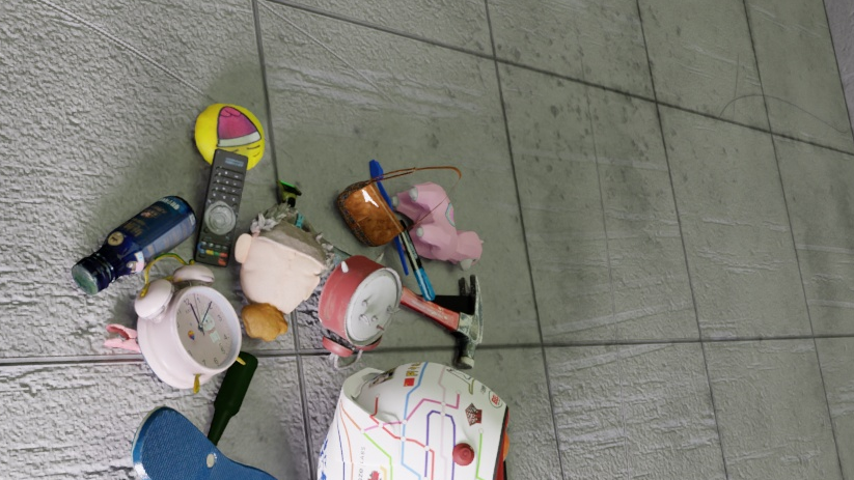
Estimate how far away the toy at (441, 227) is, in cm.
140.8
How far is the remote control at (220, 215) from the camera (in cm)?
116.6
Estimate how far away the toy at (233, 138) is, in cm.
120.4
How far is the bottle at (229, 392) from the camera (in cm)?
112.8
